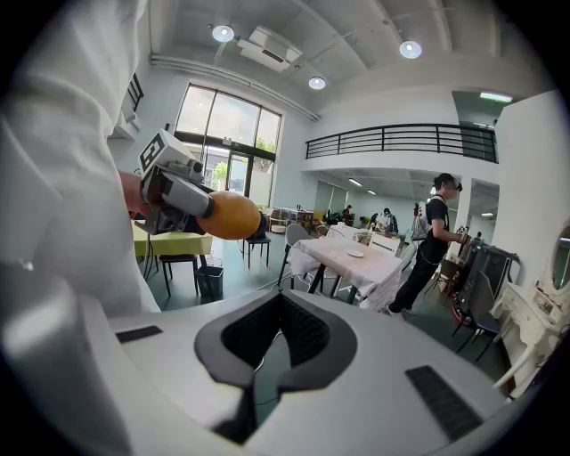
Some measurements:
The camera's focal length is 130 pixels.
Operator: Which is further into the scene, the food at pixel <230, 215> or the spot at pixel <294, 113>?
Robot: spot at pixel <294, 113>
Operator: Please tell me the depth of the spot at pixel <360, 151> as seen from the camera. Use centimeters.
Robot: 341.3
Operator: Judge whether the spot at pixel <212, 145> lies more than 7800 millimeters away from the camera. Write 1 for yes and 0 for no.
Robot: 0
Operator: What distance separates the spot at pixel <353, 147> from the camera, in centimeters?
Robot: 365.0
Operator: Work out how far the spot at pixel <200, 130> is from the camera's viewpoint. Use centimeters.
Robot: 317.9
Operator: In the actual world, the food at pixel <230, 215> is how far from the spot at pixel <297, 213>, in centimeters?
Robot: 397.8
